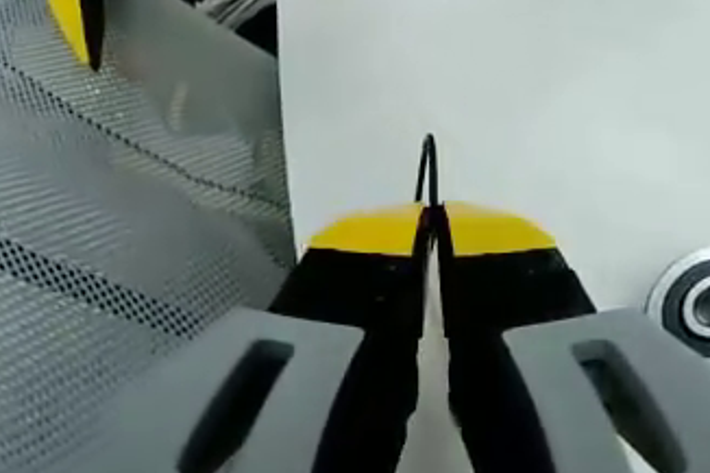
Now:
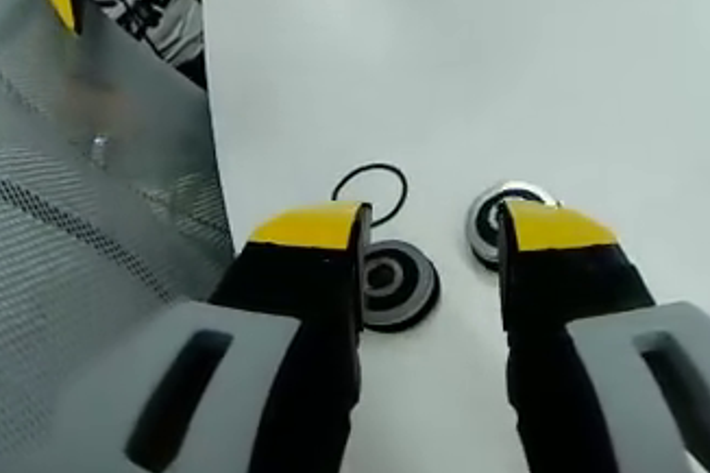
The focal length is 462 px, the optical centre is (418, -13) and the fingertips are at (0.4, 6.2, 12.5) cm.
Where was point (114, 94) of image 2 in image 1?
[154, 79]
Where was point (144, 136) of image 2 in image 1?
[198, 116]
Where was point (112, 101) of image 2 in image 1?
[152, 86]
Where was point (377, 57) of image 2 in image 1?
[464, 2]
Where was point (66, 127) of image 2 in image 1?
[95, 119]
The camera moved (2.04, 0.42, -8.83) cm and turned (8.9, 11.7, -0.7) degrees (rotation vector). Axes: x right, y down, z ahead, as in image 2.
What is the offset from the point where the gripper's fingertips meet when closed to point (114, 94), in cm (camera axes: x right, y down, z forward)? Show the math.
In image 1: (154, 79)
Lens distortion: too large to triangulate
Depth ≈ 26.9 cm
Right of the camera ≈ -21.5 cm
Down from the camera ≈ 7.6 cm
From the fingertips = (right, down, depth) - fingertips = (-21.5, 7.6, 26.9) - (0.4, 6.2, 12.5) = (-21.9, 1.4, 14.4) cm
Between the fingers? no
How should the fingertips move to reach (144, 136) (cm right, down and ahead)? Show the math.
In image 1: (198, 116)
Lens distortion: too large to triangulate
Depth ≈ 26.9 cm
Right of the camera ≈ -19.0 cm
Down from the camera ≈ 10.4 cm
From the fingertips = (right, down, depth) - fingertips = (-19.0, 10.4, 26.9) - (0.4, 6.2, 12.5) = (-19.4, 4.2, 14.4) cm
Between the fingers? no
